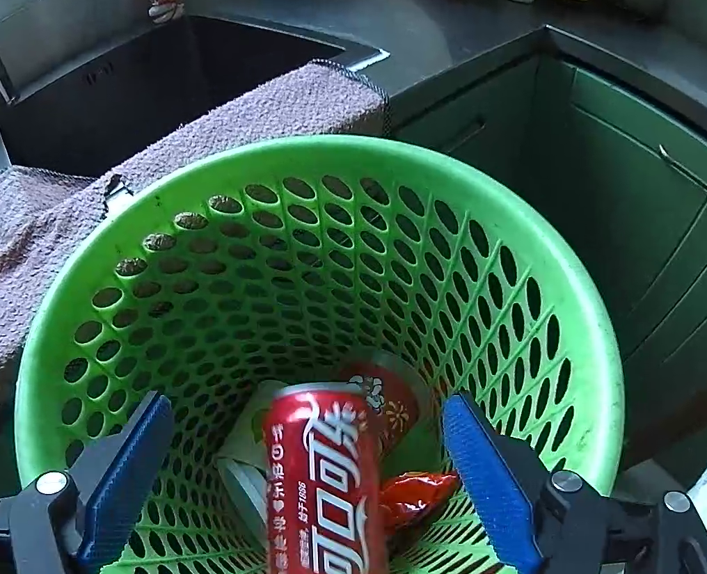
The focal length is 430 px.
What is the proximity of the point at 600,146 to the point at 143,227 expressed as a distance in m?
0.621

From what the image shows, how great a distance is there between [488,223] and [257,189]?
0.453ft

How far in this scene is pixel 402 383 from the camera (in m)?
0.330

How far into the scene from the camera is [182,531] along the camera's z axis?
0.643 ft

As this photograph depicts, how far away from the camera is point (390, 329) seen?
341 mm

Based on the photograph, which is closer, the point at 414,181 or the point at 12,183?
the point at 414,181

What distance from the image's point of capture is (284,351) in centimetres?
36.8

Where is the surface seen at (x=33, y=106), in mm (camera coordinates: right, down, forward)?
(-426, -249, 424)

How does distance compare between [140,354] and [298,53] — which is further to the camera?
[298,53]

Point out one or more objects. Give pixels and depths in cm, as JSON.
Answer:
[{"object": "printed cup", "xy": [387, 393], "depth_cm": 31.8}, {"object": "red wrapper", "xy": [415, 497], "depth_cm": 26.9}, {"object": "green perforated basket", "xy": [168, 202], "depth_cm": 22.7}, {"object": "white lidded cup", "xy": [248, 469], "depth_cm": 27.7}, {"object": "red cola can", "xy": [324, 483], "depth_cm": 18.9}, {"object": "green cabinet fronts", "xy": [655, 174], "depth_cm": 50.1}]

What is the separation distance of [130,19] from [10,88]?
22.6 centimetres

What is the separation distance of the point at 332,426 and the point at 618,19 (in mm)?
823

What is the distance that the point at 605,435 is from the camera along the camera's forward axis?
135 millimetres

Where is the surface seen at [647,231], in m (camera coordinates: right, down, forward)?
(0.473, -0.086, 0.563)

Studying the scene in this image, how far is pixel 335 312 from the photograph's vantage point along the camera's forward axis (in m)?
0.342

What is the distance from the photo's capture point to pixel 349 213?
10.63 inches

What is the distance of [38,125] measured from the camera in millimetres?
442

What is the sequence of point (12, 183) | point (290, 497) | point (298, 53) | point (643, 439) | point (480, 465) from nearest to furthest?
point (480, 465)
point (290, 497)
point (12, 183)
point (298, 53)
point (643, 439)
